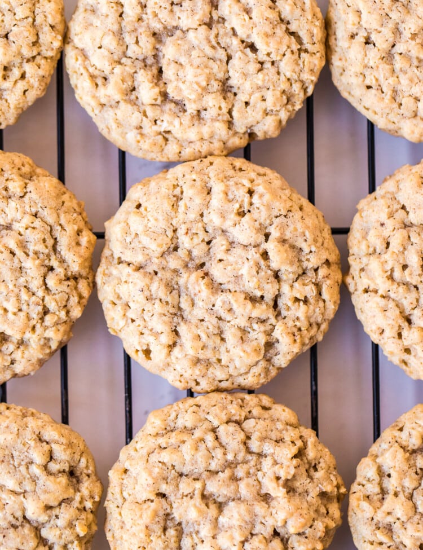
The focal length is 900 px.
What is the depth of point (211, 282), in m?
0.277
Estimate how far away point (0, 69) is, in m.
0.279
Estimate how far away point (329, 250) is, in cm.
28.6
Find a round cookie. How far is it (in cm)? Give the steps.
Location: (218, 273)
Edge pixels: (98, 270), (340, 278)
Span in the image = √((340 - 98)² + (278 - 270)²) = 242 px
Real span ≈ 7.5 cm
Depth = focal length × real span / span in the image = 900 × 7.5 / 242 = 27.9 cm
